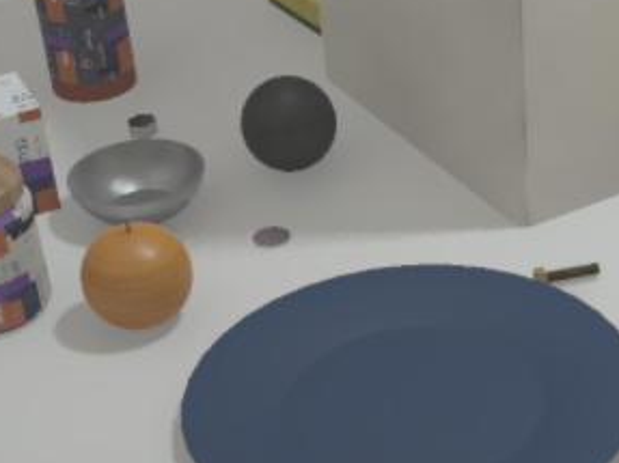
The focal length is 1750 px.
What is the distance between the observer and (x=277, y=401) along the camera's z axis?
39.56 inches

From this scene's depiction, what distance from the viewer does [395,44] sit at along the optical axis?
4.039 feet

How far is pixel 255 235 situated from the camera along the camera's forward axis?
46.02 inches

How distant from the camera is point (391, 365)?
3.365 feet

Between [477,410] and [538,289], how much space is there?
11.3 centimetres

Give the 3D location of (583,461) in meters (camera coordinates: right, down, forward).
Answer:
(0.145, 0.122, 0.917)

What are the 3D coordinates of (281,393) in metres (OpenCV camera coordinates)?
(-0.016, 0.093, 1.012)

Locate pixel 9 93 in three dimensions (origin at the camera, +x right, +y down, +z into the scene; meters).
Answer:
(-0.199, -0.092, 1.208)

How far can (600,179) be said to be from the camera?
1.160 meters

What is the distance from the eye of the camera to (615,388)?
38.15 inches

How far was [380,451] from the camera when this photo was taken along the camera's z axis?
0.958 m

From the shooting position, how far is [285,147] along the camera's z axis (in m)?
1.205

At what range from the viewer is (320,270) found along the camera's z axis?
112.9 cm
